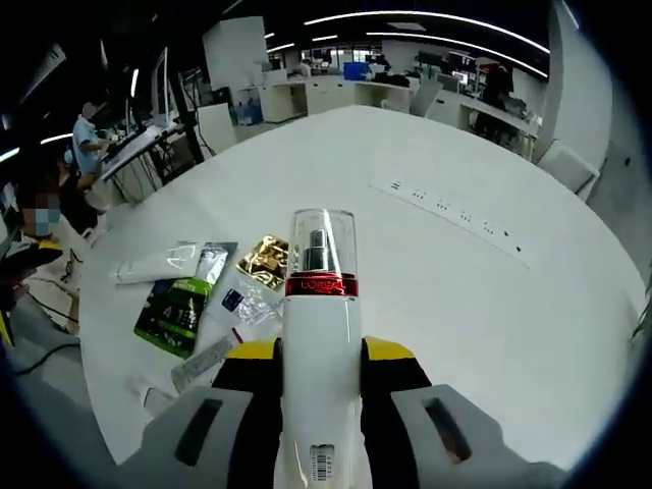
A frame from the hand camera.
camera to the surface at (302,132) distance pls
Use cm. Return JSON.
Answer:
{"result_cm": 56.7}
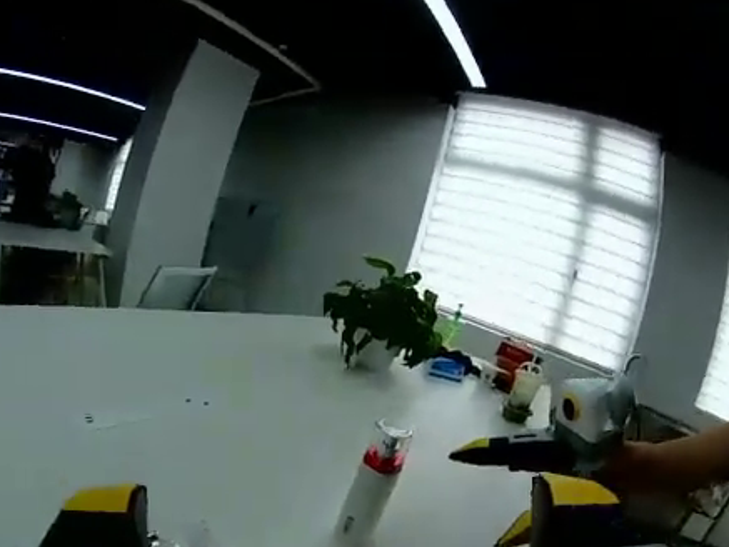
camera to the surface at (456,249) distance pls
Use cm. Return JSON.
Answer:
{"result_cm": 261.5}
